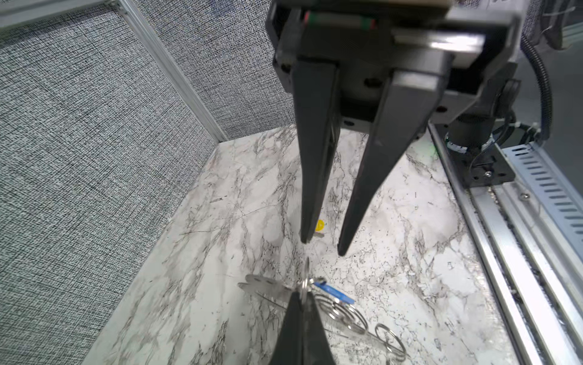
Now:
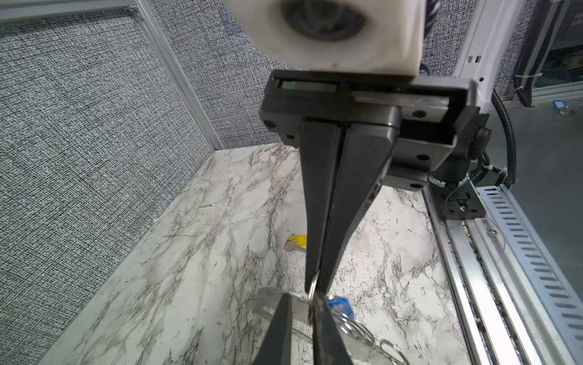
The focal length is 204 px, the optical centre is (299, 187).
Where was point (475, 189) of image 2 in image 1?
[502, 151]
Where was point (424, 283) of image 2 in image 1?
[450, 258]
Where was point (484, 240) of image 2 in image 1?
[515, 206]
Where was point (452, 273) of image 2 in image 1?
[481, 244]
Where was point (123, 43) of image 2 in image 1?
[111, 42]
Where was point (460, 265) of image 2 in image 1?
[489, 235]
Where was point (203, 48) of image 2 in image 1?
[192, 35]
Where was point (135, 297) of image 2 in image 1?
[160, 295]
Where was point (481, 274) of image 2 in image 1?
[514, 243]
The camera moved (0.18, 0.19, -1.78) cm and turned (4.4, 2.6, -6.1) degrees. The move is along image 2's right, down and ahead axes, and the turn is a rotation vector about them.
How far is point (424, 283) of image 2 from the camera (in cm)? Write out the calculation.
Match in image 1: (450, 258)
Lens distortion: small, but non-square pixels can throw off triangulation
Depth by eye ≈ 30.8 cm
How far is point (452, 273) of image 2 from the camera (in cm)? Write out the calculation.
Match in image 1: (481, 244)
Lens distortion: small, but non-square pixels can throw off triangulation
Depth by eye ≈ 30.8 cm
